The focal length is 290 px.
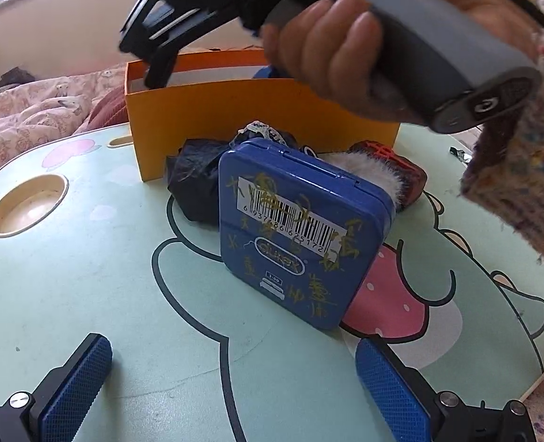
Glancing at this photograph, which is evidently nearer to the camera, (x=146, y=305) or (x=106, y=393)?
(x=106, y=393)

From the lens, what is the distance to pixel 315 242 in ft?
0.322

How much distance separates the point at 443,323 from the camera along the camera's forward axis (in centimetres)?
12.9

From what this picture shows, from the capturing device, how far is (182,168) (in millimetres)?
151

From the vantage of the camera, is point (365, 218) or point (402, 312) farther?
point (402, 312)

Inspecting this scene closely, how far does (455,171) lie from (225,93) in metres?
0.252

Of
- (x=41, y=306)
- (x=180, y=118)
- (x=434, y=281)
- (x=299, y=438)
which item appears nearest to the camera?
(x=299, y=438)

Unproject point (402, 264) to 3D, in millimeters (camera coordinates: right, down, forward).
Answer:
(77, 23, 158)

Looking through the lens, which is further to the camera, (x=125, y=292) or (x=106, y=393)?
(x=125, y=292)

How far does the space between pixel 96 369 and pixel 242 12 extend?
0.587ft

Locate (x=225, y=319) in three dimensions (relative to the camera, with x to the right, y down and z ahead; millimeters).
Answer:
(-20, 43, 120)

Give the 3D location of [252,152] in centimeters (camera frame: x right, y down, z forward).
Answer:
(-0.6, -2.4, 10.0)

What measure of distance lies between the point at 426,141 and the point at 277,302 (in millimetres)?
304

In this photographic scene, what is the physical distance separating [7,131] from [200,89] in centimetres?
47.8

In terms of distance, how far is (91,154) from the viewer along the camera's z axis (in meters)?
0.221

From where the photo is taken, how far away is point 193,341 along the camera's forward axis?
0.110 metres

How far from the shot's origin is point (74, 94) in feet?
2.191

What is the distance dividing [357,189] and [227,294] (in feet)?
0.252

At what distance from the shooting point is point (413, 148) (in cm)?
29.1

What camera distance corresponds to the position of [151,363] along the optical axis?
0.326ft

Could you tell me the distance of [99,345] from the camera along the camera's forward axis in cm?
8.7

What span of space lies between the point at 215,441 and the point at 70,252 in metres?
0.128

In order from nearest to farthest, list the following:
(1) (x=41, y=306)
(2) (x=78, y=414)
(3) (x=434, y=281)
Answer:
1. (2) (x=78, y=414)
2. (1) (x=41, y=306)
3. (3) (x=434, y=281)
